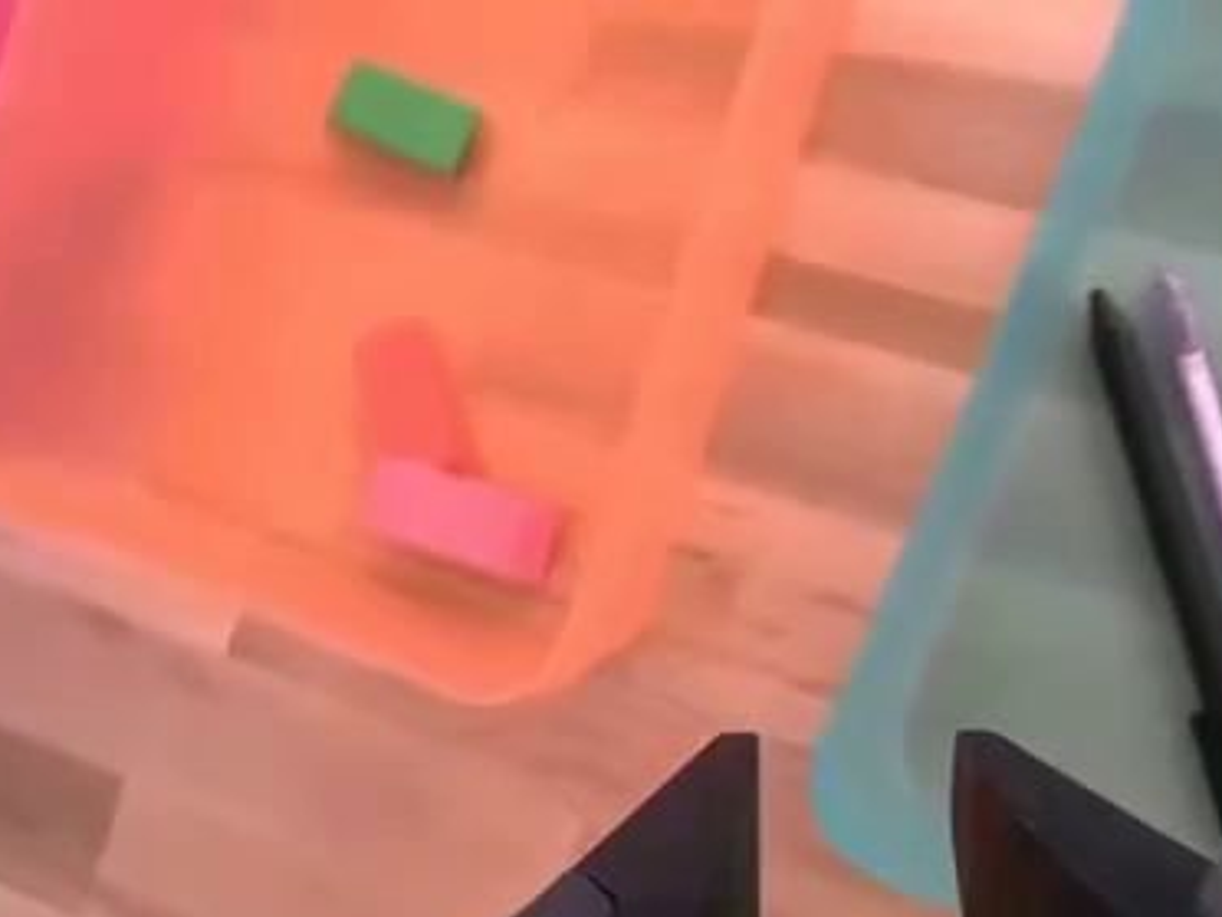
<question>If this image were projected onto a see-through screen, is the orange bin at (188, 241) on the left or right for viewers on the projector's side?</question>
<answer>left</answer>
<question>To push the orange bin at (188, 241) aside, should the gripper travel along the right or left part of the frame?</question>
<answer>left</answer>
